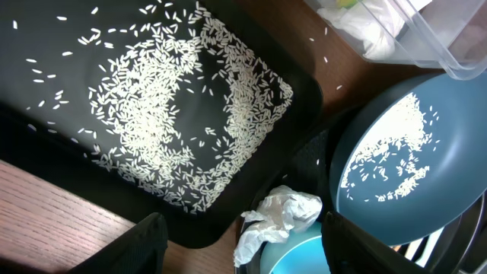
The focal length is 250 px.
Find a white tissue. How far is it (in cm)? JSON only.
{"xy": [290, 208], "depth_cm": 24.2}
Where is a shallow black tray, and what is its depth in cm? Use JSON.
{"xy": [48, 156], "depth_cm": 19.7}
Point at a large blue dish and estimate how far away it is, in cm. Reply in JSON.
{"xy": [399, 220], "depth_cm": 30.2}
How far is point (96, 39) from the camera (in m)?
0.19
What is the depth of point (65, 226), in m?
0.23
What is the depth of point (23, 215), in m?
0.22
